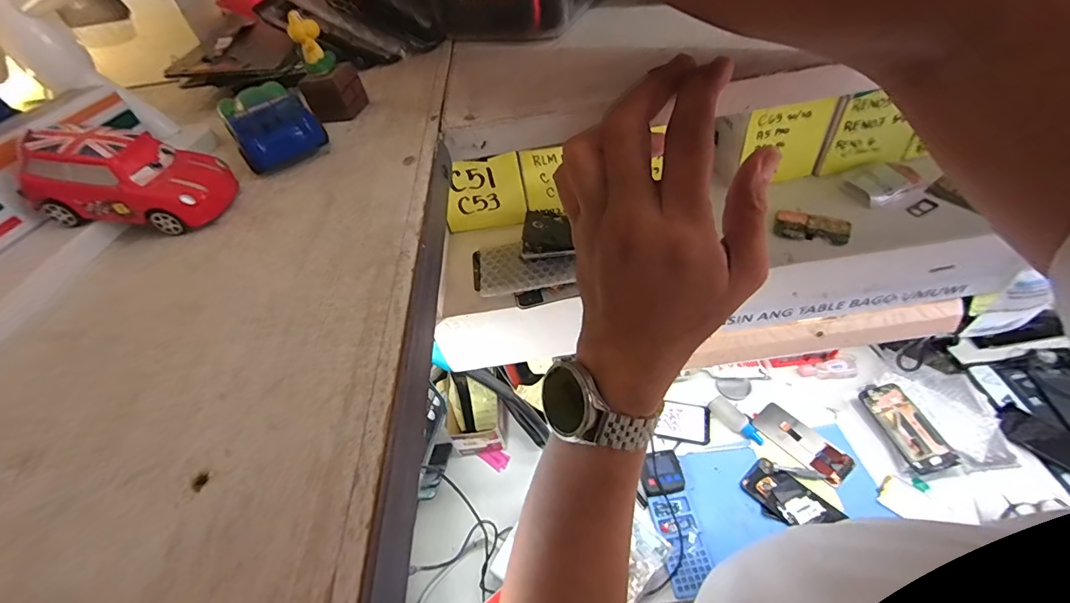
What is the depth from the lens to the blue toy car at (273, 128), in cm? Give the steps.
Edge pixels: (249, 87), (292, 165)
Real size across the view: about 4.5 cm
Size in the image = sqrt((292 - 249)^2 + (165 - 87)^2) = 89 px
Focal length: about 450 px
Distance from the camera = focal length * real size / size in the image = 450 * 4.5 / 89 = 22.8 cm
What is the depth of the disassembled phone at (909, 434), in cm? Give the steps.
Edge pixels: (870, 386), (942, 470)
Real size across the view: about 20.0 cm
Size in the image = sqrt((942 - 870)^2 + (470 - 386)^2) = 111 px
Distance from the camera = focal length * real size / size in the image = 450 * 20.0 / 111 = 81.1 cm
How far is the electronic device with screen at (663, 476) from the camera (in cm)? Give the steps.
Edge pixels: (663, 450), (663, 495)
Real size across the view: about 8.2 cm
Size in the image = 495 - 450 = 45 px
Distance from the camera = focal length * real size / size in the image = 450 * 8.2 / 45 = 82.0 cm
